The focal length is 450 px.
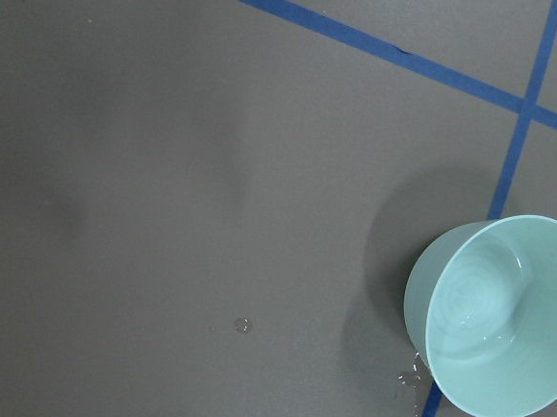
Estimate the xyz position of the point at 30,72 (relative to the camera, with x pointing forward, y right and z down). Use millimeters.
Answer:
(221, -123, -67)

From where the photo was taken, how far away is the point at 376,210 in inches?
10.65

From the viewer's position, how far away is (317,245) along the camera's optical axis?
264 mm

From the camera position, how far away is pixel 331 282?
0.882 feet

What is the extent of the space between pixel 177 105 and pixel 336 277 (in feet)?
0.442

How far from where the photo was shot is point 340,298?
271 mm

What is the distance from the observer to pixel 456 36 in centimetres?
27.0

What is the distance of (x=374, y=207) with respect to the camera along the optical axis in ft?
0.886

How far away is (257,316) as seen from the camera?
26.1cm

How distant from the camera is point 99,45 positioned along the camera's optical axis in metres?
0.227

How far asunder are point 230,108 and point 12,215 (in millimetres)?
124

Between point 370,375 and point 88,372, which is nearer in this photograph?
point 88,372

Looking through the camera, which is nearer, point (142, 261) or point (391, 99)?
point (142, 261)

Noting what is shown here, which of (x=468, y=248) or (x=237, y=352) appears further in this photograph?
(x=468, y=248)

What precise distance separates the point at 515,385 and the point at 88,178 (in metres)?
0.276

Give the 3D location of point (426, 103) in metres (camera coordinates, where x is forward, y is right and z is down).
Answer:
(0.270, 0.090, -0.064)

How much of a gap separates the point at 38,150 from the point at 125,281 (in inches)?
3.15

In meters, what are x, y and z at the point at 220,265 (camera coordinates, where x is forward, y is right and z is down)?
(0.253, -0.033, 0.032)

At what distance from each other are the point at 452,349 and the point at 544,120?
16.1 centimetres

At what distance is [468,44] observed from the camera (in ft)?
0.893

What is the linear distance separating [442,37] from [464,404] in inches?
8.42
